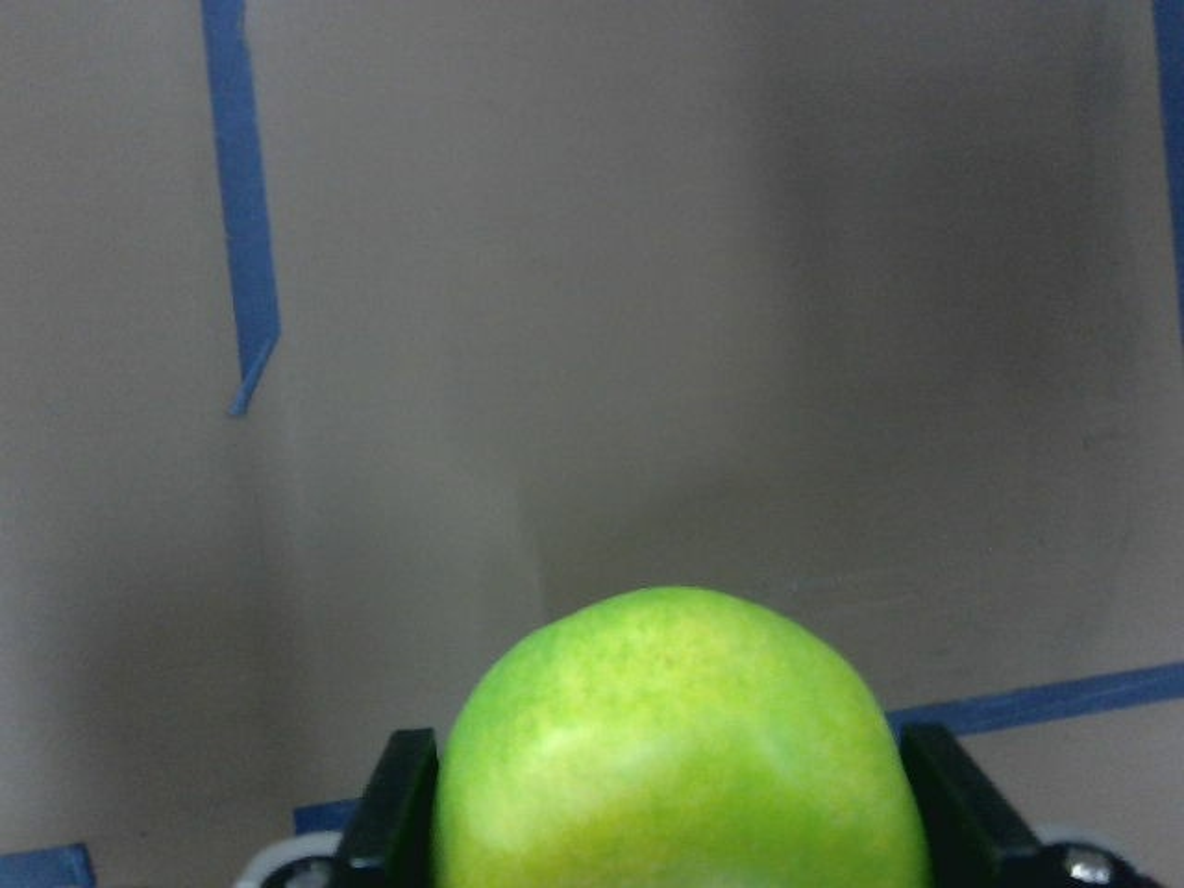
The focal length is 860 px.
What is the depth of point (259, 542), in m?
0.202
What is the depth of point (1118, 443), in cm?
22.9
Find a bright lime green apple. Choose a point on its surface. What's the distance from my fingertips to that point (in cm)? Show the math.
Where the fingertips would meet: at (663, 755), depth ≈ 16.0 cm
Bright lime green apple: at (672, 739), depth ≈ 14.6 cm
Ahead = object depth − fingertip depth = 14.6 − 16.0 = -1.4 cm
Right of the fingertips ≈ 0.0 cm
Down from the fingertips ≈ -0.8 cm
Distance = √(ahead² + right² + down²) = √((-1.4)² + 0.0² + (-0.8)²) = 1.6 cm
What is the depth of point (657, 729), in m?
0.147
